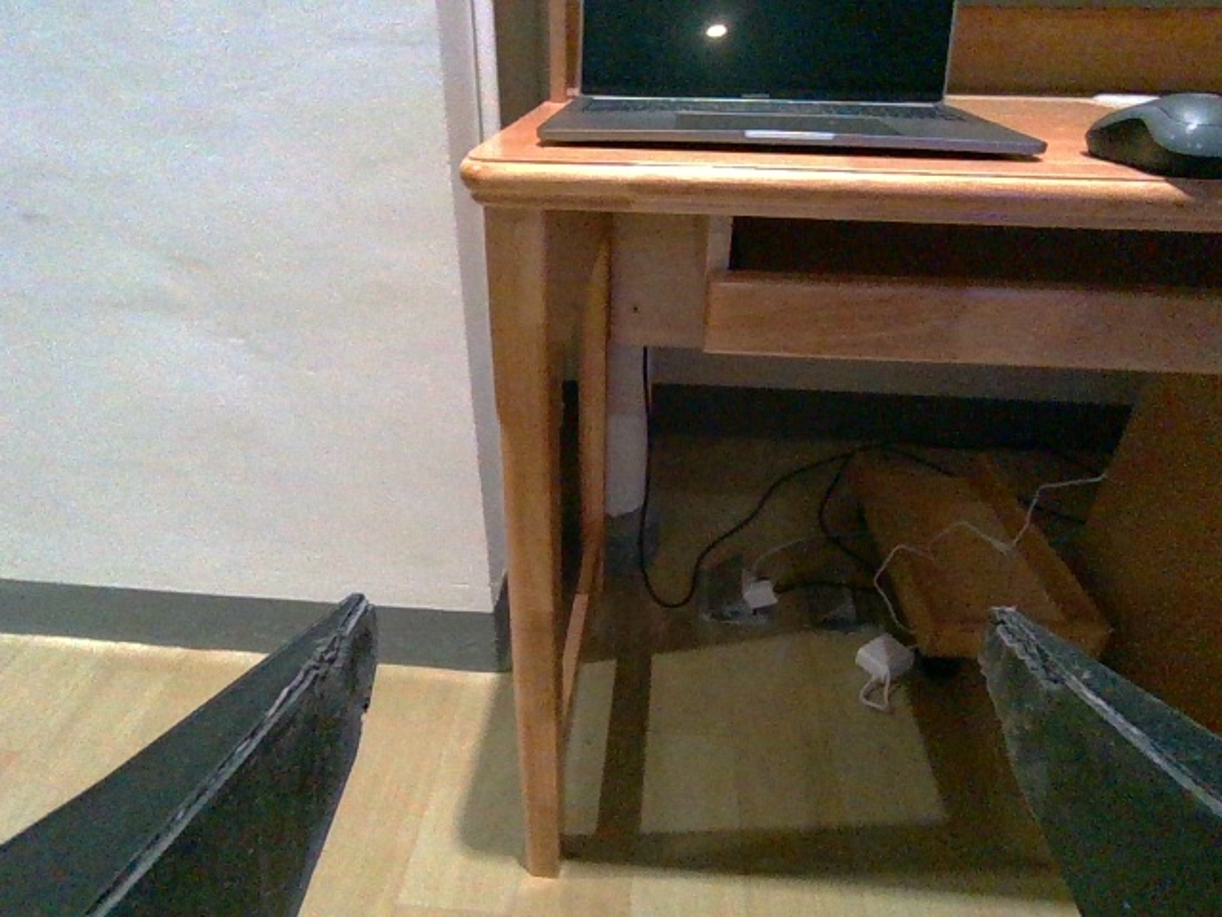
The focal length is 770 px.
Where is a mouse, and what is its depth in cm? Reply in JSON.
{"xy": [1161, 130], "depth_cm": 39.9}
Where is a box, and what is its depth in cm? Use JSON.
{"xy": [953, 564], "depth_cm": 112.2}
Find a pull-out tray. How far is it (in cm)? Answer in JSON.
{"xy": [953, 318], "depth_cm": 43.6}
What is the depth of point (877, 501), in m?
1.283
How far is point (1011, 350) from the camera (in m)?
0.441
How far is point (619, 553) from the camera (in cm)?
118.4
